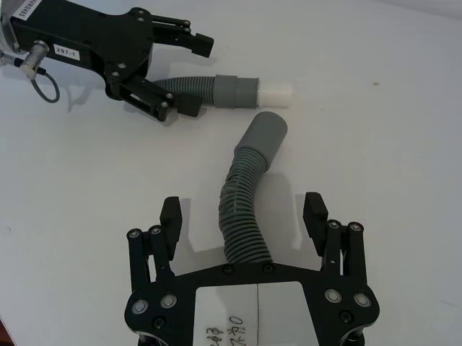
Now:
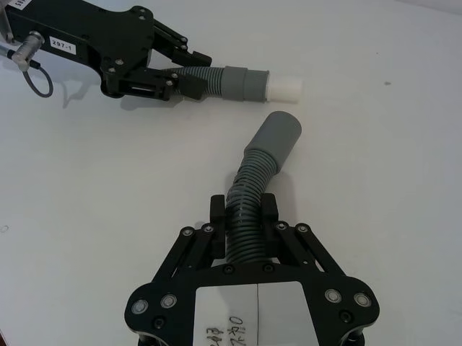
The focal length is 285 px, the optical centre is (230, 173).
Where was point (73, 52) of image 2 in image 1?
[77, 58]
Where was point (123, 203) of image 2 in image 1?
[125, 202]
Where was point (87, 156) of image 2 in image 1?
[91, 157]
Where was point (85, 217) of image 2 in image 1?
[89, 215]
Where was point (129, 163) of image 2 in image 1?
[130, 164]
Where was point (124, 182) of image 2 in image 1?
[126, 182]
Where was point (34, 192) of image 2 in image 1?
[40, 193]
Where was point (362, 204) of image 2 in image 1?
[350, 200]
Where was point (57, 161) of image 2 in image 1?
[62, 163]
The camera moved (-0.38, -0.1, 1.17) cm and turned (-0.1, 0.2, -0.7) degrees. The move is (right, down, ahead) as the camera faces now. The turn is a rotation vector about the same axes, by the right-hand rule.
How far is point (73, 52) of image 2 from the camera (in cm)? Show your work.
Match in image 1: (77, 58)
Lens distortion: small
With the camera's turn undone = (77, 58) rotated by (0.1, -0.2, 0.7) degrees = (77, 55)
Parallax in x = 77 - 73 = 4 px, too small to triangulate
Depth ≈ 18.7 cm
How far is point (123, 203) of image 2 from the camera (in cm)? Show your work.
Match in image 1: (125, 202)
Lens distortion: small
With the camera's turn undone = (125, 202) rotated by (0.1, -0.2, 0.7) degrees = (124, 200)
Parallax in y = 200 - 203 = -3 px, too small to triangulate
Depth ≈ 21.2 cm
